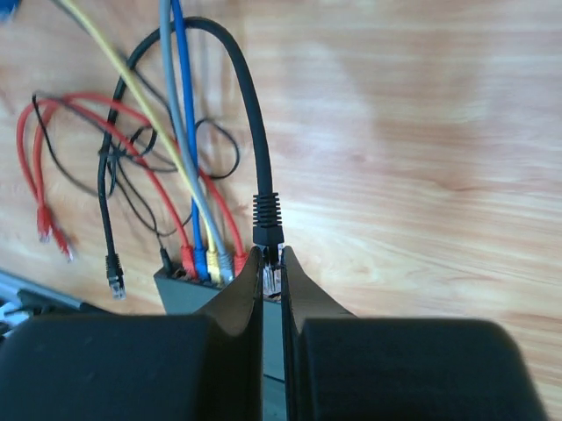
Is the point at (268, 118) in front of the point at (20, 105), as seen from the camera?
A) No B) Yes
B

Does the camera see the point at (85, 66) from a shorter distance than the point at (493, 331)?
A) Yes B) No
B

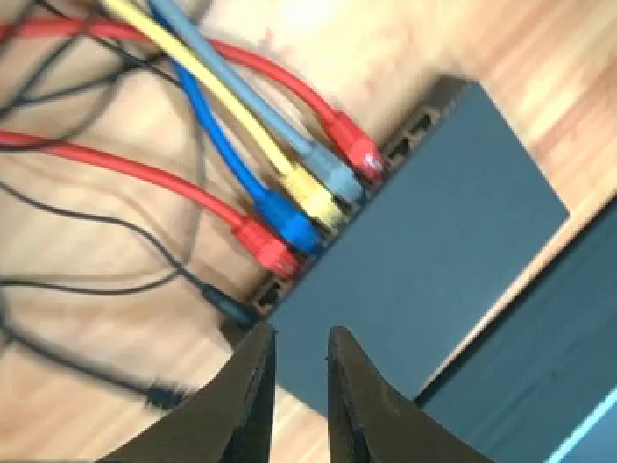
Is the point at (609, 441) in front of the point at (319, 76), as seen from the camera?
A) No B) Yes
A

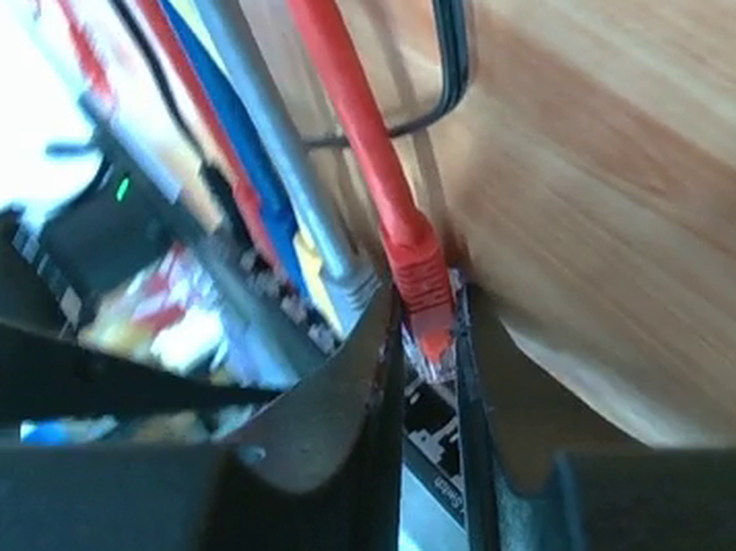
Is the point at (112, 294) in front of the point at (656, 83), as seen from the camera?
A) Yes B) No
B

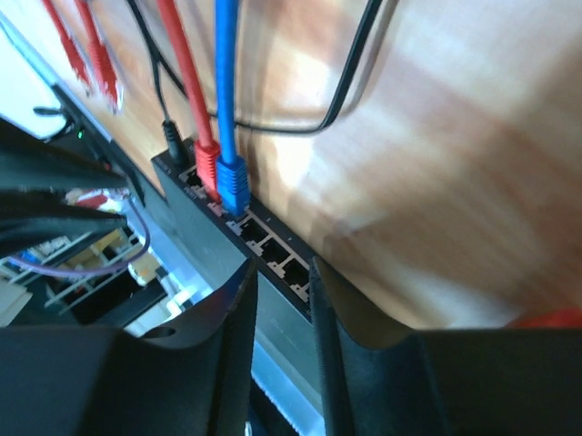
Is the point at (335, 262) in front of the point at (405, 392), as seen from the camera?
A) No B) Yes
A

